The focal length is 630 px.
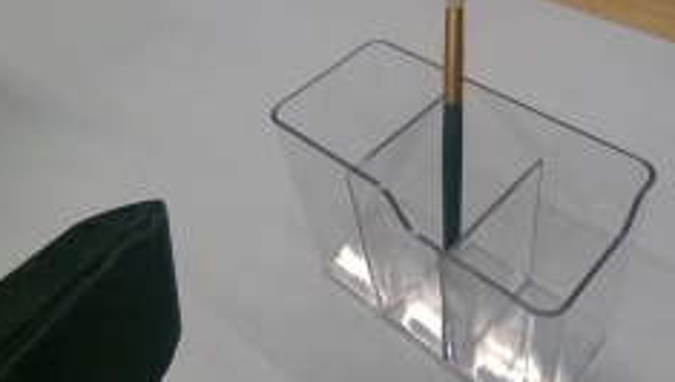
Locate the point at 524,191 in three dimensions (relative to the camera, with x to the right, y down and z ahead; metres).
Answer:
(0.070, 0.000, 0.227)

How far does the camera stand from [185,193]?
36.5 cm

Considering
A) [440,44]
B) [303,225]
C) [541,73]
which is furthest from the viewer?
[440,44]

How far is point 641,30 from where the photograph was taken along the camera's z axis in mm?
425

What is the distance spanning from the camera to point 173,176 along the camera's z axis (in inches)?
14.80

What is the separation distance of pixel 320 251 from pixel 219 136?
13.3 cm

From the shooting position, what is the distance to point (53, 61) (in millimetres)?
479

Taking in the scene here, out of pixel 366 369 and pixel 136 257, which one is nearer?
pixel 136 257

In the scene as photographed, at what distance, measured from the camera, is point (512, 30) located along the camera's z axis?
42.1 centimetres

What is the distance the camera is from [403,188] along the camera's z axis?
24.8cm

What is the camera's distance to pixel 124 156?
396 millimetres

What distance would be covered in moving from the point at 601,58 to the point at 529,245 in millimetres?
189

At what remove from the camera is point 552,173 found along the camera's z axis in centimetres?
22.7

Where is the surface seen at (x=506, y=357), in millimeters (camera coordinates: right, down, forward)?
(59, 58, 212)

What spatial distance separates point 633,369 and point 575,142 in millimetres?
108

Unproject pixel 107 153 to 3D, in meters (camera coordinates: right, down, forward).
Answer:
(-0.139, -0.023, 0.400)

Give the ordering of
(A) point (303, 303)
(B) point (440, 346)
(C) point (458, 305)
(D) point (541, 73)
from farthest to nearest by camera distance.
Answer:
(D) point (541, 73)
(A) point (303, 303)
(B) point (440, 346)
(C) point (458, 305)

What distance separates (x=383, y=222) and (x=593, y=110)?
0.664 ft

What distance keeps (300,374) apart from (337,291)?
0.145 ft

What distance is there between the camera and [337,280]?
303 mm

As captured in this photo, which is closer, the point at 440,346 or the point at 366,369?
the point at 440,346

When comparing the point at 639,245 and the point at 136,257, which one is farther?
the point at 639,245

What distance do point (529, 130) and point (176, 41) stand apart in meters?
0.324
